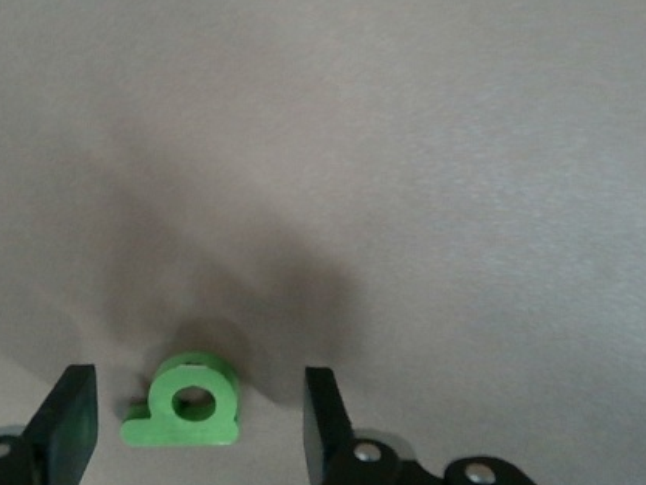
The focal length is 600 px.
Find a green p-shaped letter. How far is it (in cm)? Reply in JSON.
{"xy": [171, 420], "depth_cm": 15.9}
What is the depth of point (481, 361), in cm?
15.7
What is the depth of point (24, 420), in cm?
17.0
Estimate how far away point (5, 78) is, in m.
0.149
